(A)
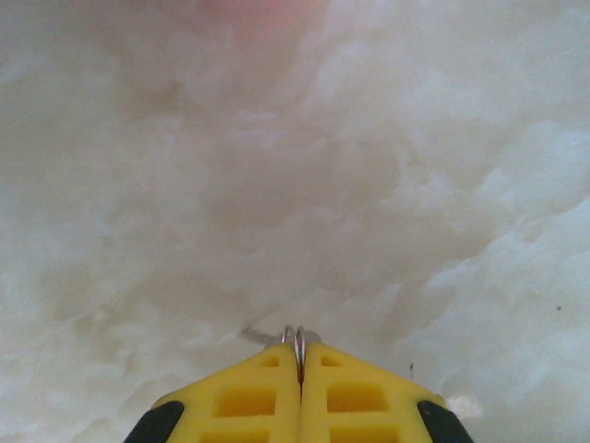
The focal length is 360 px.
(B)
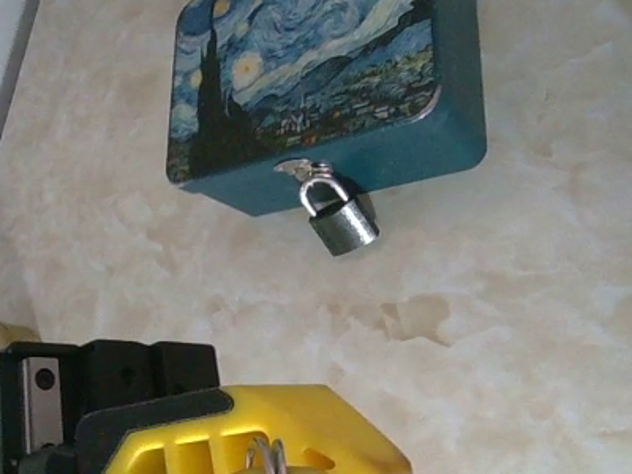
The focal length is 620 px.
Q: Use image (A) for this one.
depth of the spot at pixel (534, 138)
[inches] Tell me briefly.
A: Roughly 5 in from the viewpoint.
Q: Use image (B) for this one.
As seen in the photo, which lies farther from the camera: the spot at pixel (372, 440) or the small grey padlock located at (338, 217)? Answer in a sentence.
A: The farther one is the small grey padlock located at (338, 217).
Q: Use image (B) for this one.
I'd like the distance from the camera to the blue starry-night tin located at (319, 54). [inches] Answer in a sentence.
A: The camera is 13 in from the blue starry-night tin located at (319, 54).
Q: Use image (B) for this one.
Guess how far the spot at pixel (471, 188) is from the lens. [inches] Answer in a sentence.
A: It's 14 in away.
